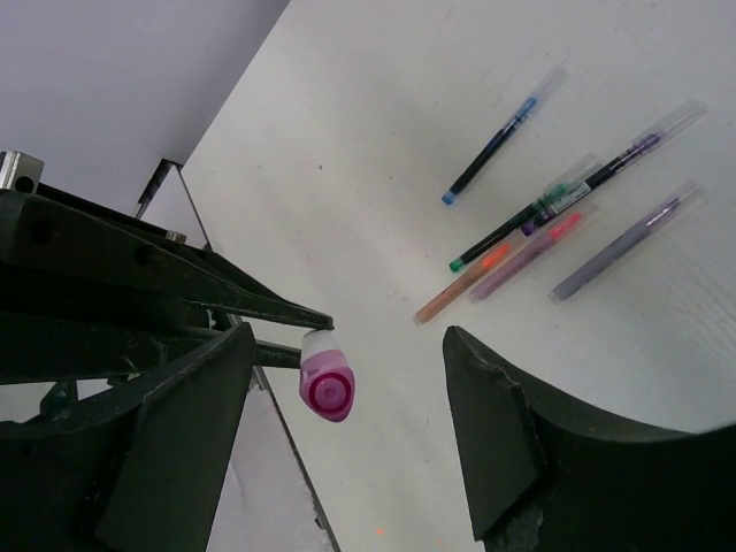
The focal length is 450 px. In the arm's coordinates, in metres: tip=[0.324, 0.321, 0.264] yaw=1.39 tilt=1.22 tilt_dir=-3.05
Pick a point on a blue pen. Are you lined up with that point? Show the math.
Blue pen: at (556, 77)
Spot straight below the gripper: (553, 367)
Gap right in the image ≈ 0.028 m
Gap up in the image ≈ 0.233 m
Image right, in the arm's axes = (cos(yaw), sin(yaw)) = (cos(1.39), sin(1.39)) = (0.180, 0.984)
Image up, in the arm's axes = (-sin(yaw), cos(yaw)) = (-0.984, 0.180)
Move = gap right · image right + gap up · image up = 0.028 · (0.180, 0.984) + 0.233 · (-0.984, 0.180) = (-0.224, 0.069) m
Target = tip + move = (0.324, 0.321) + (-0.224, 0.069) = (0.100, 0.390) m
Distance to move = √((-0.224)² + 0.069²) = 0.234 m
Lined up (within 0.02 m)? 0.234 ≥ 0.02, so no
